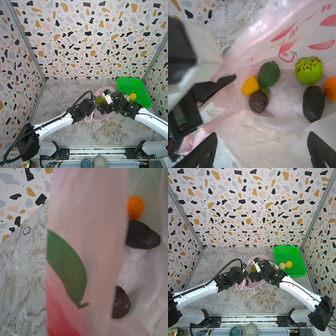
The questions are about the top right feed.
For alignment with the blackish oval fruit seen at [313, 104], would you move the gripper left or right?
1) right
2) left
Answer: 1
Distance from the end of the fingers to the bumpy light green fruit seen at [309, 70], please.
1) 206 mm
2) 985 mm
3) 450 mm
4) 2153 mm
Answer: 1
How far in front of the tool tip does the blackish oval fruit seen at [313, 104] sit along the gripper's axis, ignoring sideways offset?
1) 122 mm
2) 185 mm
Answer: 1
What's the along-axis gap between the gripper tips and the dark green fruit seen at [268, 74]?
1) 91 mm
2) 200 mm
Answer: 2
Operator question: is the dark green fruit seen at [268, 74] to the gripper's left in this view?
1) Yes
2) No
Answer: 2
